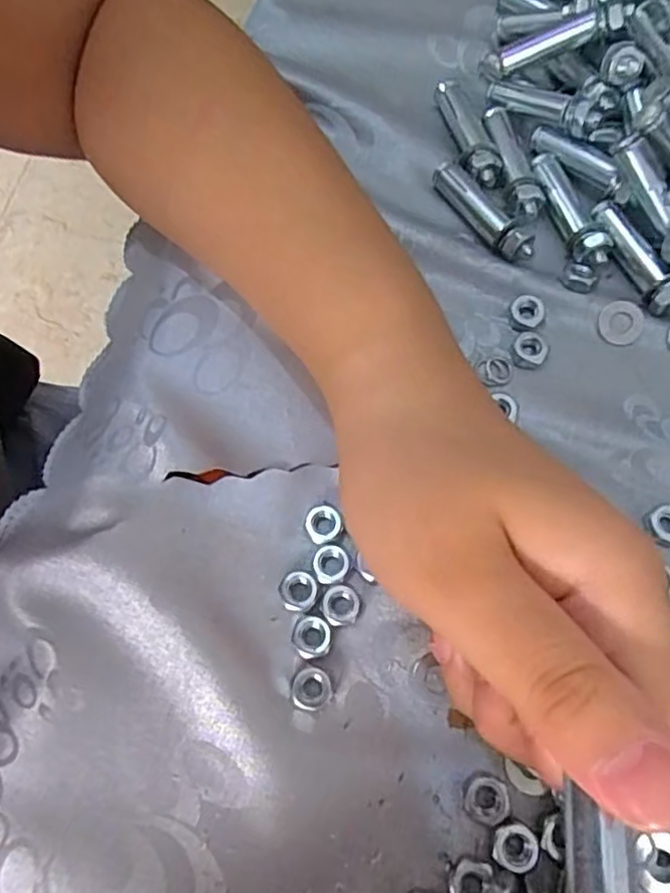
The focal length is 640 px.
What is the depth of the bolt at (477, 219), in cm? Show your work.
Opposite edges: (434, 170), (530, 259)
Physical size ≈ 5.3 cm
Size in pixels = sqrt((530 - 434)^2 + (259 - 170)^2) = 131 px
Distance = focal length * physical size / size in pixels = 640 * 5.3 / 131 = 25.9 cm
